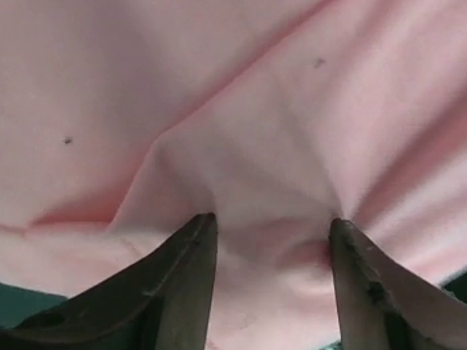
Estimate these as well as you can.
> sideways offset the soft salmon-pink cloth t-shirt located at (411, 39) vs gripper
Estimate: 3.3 cm right.
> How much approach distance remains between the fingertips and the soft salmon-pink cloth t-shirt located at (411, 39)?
Approximately 1.8 cm.
